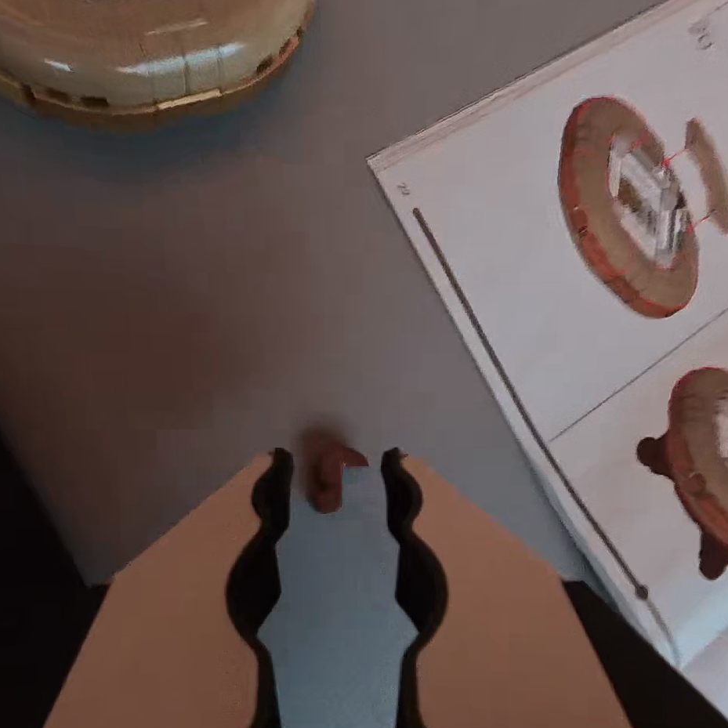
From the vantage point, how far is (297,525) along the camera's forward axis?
0.554 ft

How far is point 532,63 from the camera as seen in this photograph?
0.744 feet

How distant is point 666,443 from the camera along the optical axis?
0.703ft

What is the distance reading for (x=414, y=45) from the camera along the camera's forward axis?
0.212 meters

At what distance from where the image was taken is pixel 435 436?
0.623 ft

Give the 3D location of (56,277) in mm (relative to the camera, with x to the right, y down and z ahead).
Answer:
(-76, -17, 161)

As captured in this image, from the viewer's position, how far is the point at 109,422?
0.518 feet

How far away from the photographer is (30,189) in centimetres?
16.4

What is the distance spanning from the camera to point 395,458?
0.129 metres

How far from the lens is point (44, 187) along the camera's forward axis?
6.51 inches
